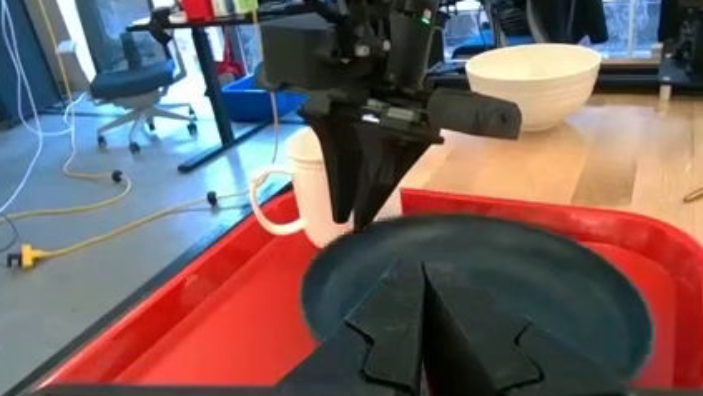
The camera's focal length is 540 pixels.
closer to camera (the spot at pixel <132, 225> vs the spot at pixel <40, 122>): the spot at pixel <132, 225>
closer to camera (the white mug at <316, 188> vs the spot at pixel <570, 84>): the white mug at <316, 188>
closer to camera (the spot at pixel <15, 275> vs the spot at pixel <678, 152>): the spot at pixel <678, 152>
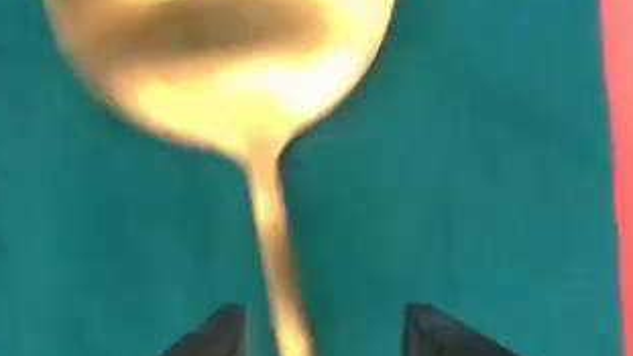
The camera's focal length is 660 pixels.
closer to camera (the spot at pixel <41, 11> vs the spot at pixel <532, 346>): the spot at pixel <41, 11>
